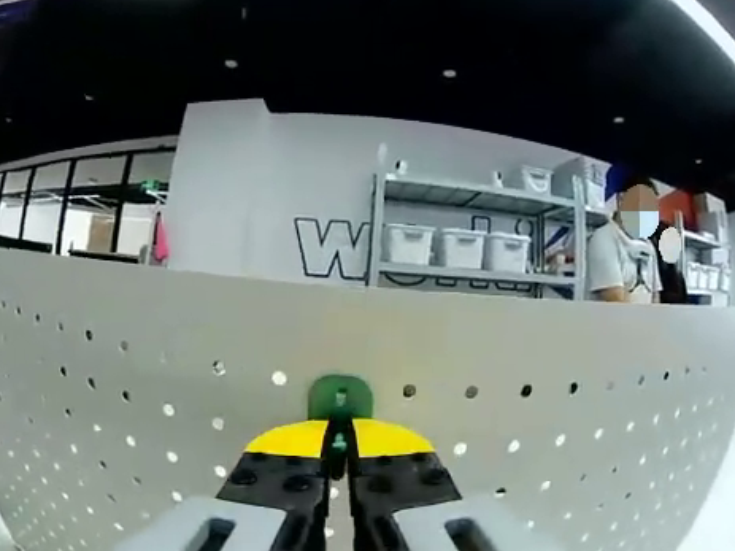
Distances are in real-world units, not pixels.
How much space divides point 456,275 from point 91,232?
406.8cm

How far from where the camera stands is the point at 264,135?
2.569 m

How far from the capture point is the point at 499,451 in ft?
0.400

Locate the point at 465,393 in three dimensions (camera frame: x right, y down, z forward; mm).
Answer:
(39, 46, 122)

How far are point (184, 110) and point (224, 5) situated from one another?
1412 millimetres

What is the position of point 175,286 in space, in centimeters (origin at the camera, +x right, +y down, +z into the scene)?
(-7.8, 0.5, 12.1)

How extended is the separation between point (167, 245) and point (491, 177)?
108.33 inches

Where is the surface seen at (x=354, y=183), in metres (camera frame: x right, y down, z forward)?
(-0.094, -0.734, 2.614)

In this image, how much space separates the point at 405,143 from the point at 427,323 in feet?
9.140

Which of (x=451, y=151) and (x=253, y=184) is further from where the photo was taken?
(x=451, y=151)

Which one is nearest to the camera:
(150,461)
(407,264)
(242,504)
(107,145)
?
(242,504)

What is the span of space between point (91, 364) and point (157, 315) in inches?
2.16

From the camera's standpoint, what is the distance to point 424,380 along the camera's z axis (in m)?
0.122

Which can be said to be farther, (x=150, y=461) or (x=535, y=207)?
(x=535, y=207)

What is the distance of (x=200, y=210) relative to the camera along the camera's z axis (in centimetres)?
240.7

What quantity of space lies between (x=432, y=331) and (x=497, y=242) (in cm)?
215.6

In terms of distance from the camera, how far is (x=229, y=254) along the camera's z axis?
2.421 metres

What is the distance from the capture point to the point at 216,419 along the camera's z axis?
0.120 meters

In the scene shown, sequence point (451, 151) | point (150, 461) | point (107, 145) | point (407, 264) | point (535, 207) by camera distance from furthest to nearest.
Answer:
point (107, 145)
point (451, 151)
point (535, 207)
point (407, 264)
point (150, 461)

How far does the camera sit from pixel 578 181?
84.60 inches

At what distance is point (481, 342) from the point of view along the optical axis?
0.123 metres

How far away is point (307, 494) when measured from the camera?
6.2 cm

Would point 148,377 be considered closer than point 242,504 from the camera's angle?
No
